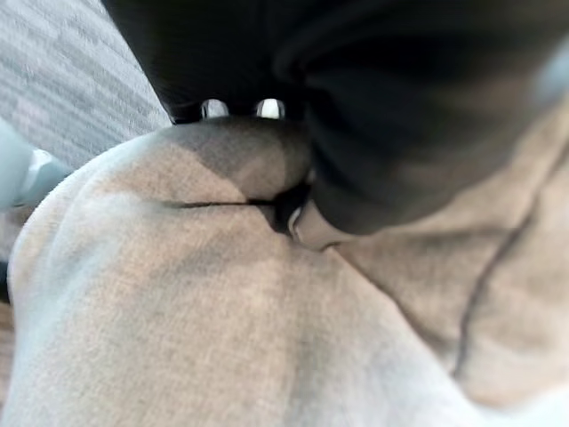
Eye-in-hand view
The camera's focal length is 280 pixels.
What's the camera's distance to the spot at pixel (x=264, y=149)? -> 8.9 cm
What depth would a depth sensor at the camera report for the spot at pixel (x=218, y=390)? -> 7.6 cm
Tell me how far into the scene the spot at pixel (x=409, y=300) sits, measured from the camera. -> 8.8 cm
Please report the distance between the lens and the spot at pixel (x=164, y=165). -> 8.9 cm
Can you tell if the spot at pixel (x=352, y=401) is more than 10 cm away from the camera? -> No
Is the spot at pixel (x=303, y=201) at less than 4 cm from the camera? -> No
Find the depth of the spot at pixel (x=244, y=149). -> 8.9 cm
